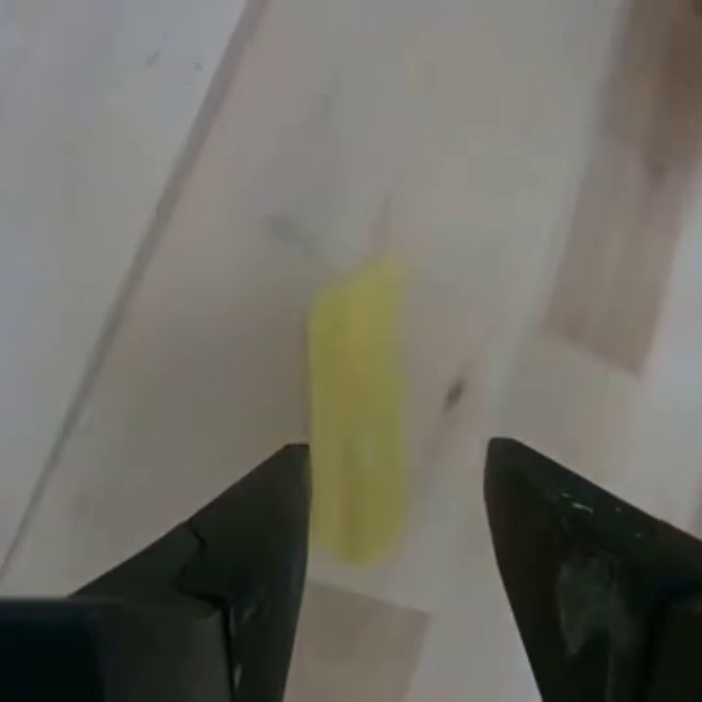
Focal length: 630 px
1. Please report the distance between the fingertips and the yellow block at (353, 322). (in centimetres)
4.5
